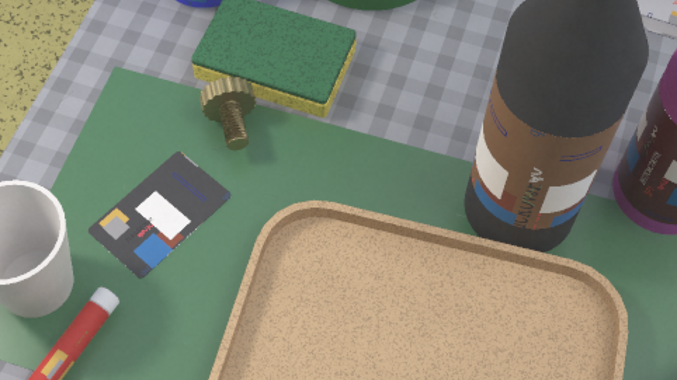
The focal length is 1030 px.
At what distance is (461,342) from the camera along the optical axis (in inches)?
26.04

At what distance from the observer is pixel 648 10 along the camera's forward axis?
779mm

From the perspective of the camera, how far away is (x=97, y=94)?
0.753 meters

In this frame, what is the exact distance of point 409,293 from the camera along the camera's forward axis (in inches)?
26.66

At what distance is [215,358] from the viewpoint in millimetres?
657
